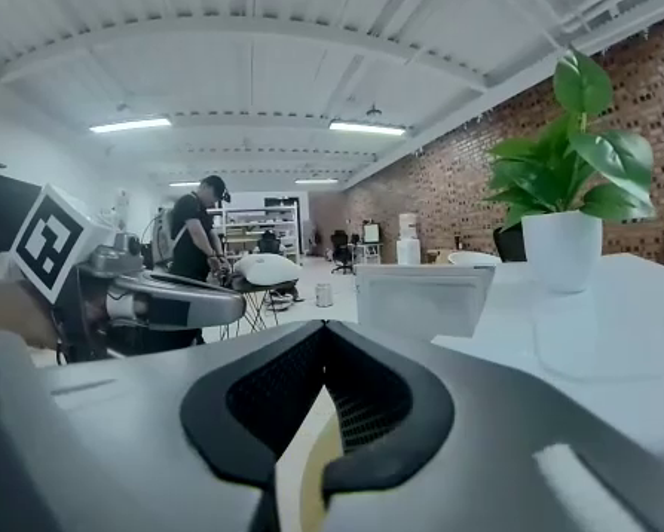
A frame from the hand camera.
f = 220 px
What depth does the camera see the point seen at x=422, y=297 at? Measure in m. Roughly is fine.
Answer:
0.5
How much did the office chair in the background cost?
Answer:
Can't tell from the photo.
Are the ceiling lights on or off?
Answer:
They are on.
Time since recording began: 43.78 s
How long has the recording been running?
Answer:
43.78 s
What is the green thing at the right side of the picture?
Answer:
It is a leafy plant in a white pot.
